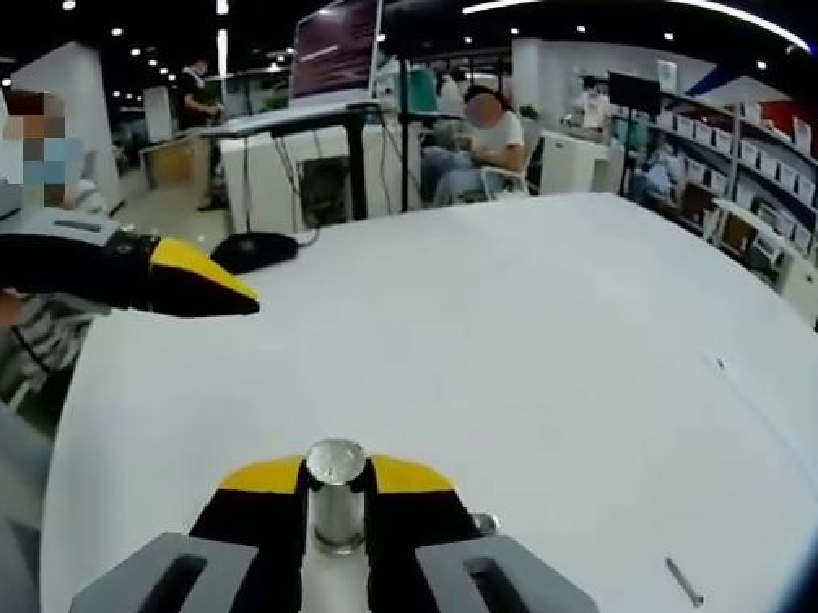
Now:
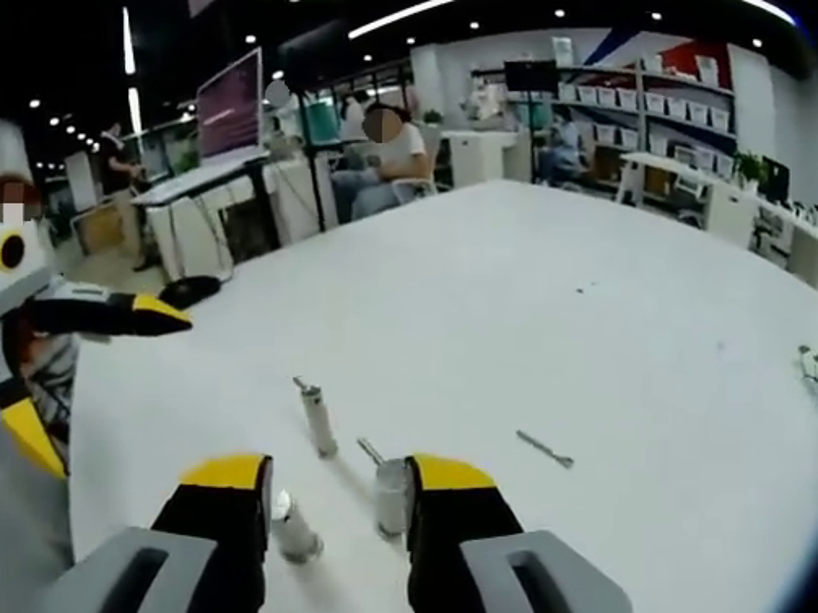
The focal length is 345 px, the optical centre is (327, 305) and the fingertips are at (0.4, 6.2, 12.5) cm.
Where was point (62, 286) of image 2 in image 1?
[38, 214]
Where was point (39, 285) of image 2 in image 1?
[0, 209]
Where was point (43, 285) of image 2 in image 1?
[7, 210]
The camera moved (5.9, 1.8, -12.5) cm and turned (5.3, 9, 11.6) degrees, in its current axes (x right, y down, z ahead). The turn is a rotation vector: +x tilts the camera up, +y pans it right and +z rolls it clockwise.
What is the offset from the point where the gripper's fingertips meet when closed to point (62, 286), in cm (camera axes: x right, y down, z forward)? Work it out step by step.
Same point in image 1: (38, 214)
Lens distortion: large, but it mostly cancels out here
With the camera's turn undone = (38, 214) rotated by (-5.3, -9, -11.6) degrees = (-76, 310)
Parallax in x = -76 - 62 = -138 px
Pixels from centre = -76 - 327 = -403 px
Depth = (focal length * move right - pixels from centre * move ahead) / parallax = (345 * 5.9 - (-403) * (-12.5)) / (-138) = (2035.5 - 5037.5) / (-138) = -3002 / (-138) = 21.8 cm
Right of the camera: about -21.4 cm
Down from the camera: about -1.5 cm
Offset = (right, down, depth) - fingertips = (-21.4, -1.5, 21.8) - (0.4, 6.2, 12.5) = (-21.8, -7.7, 9.3) cm
Is that point where the fingertips would close? no
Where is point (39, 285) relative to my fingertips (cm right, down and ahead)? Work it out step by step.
Same point in image 1: (0, 209)
Lens distortion: too large to triangulate
Estimated depth: about 19.6 cm
Right of the camera: about -22.1 cm
Down from the camera: about -1.6 cm
Offset = (right, down, depth) - fingertips = (-22.1, -1.6, 19.6) - (0.4, 6.2, 12.5) = (-22.5, -7.8, 7.1) cm
Is that point where the fingertips would close? no
